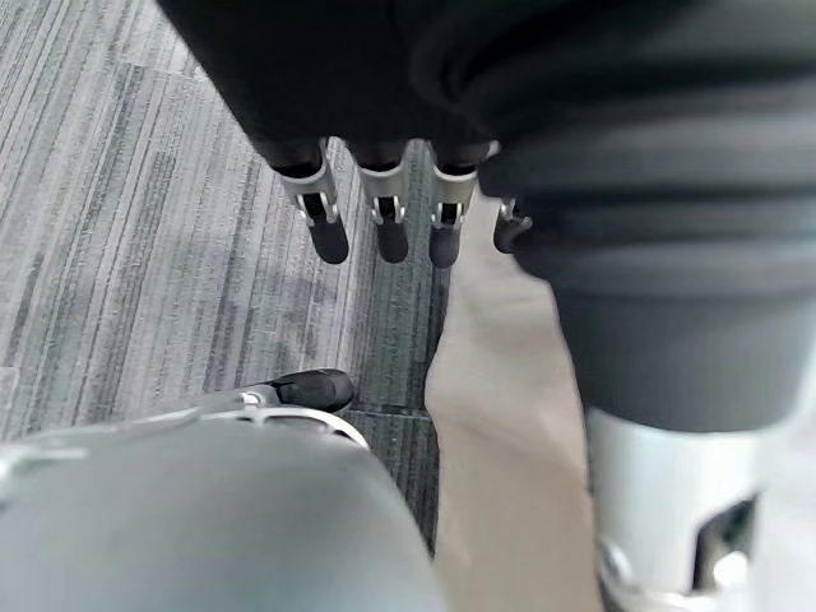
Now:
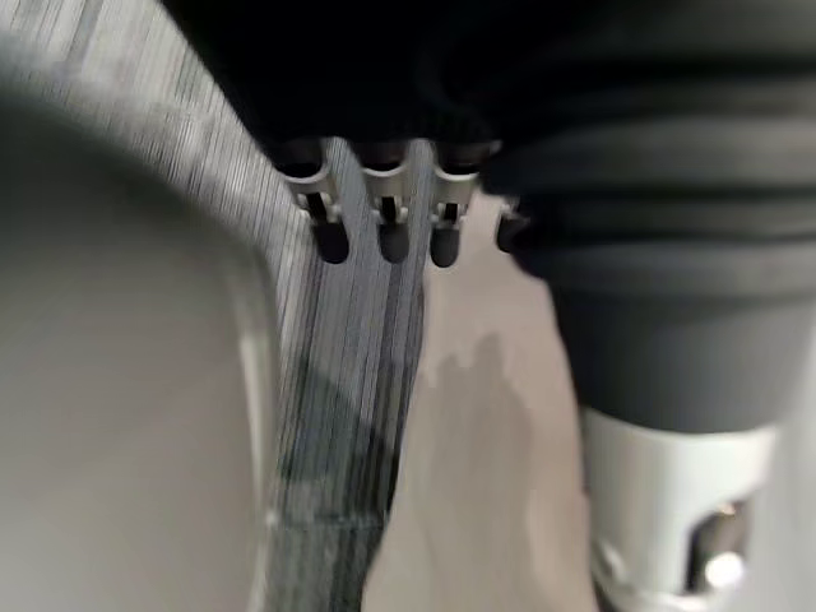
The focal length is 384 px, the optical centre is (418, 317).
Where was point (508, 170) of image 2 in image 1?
on the gripper
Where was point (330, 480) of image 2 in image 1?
[397, 374]
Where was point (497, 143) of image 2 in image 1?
on the gripper
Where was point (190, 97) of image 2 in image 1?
hidden
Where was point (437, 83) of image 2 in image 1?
on the gripper
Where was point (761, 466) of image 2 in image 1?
on the gripper
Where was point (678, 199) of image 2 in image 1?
on the gripper
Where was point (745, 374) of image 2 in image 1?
on the gripper
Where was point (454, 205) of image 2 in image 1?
on the gripper
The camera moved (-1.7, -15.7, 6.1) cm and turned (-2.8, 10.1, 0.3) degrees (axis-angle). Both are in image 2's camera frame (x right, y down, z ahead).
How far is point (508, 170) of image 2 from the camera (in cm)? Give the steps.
Same point in image 1: it moves with the camera, so can't triangulate
Estimated depth ≈ 6.1 cm
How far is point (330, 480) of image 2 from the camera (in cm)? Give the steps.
Same point in image 1: (397, 374)
Lens distortion: small
Without the rotation = (397, 374) rotated by (2.8, -10.1, -0.3) degrees = (328, 356)
Disparity in y = 356 - 480 = -124 px
Pixels from centre = 356 - 317 = 39 px
Depth = (focal length × move down - pixels from centre × move ahead) / disparity = (384 × (-15.7) - 39 × 6.1) / (-124) = (-6028.8 - 237.9) / (-124) = -6266.7 / (-124) = 50.5 cm
